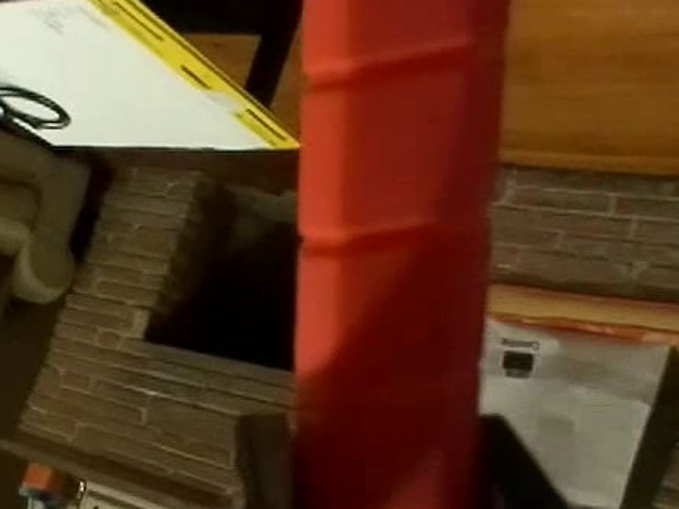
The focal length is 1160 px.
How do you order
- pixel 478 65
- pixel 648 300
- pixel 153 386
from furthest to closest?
pixel 153 386, pixel 648 300, pixel 478 65

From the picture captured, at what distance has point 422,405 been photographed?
145 millimetres

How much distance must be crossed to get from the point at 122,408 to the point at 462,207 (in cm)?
421.6

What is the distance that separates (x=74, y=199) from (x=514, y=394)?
1989 mm

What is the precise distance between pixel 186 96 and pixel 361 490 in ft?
7.916

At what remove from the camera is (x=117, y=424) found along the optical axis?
4.222 m

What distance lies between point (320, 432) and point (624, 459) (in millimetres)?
3170

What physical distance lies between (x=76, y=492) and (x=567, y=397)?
6.412 feet

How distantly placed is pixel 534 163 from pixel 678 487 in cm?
102.3

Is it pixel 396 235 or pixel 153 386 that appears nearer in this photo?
pixel 396 235

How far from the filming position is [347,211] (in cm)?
14.2

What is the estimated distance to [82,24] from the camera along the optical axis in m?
2.229

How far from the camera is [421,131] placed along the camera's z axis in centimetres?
14.0

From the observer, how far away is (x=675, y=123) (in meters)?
2.996

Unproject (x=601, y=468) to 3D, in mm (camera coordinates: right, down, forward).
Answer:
(690, 580, 3199)

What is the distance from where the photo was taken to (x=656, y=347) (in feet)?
10.584

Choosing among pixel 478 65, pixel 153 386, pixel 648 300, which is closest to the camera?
pixel 478 65

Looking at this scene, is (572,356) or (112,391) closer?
(572,356)

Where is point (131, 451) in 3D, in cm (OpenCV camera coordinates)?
(-76.4, 72.4, 415.6)

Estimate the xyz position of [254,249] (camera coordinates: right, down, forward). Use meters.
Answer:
(-0.331, -0.017, 4.436)

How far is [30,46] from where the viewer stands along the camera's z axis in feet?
7.931

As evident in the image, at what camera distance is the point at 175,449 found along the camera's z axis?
407.2 cm
